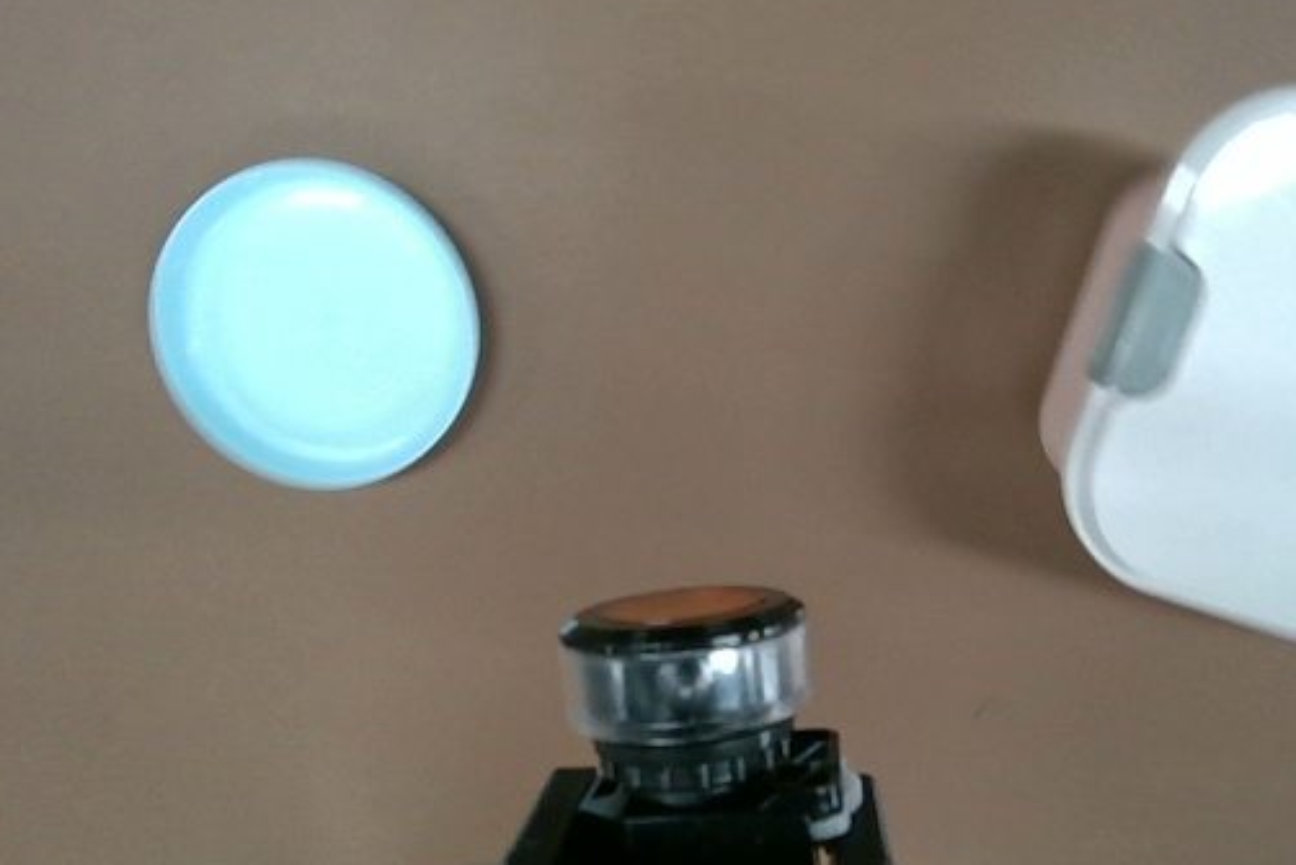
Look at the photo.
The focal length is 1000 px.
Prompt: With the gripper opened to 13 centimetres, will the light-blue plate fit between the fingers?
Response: Nope.

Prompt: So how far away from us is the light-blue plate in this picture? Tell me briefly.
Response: Close to 59 centimetres.

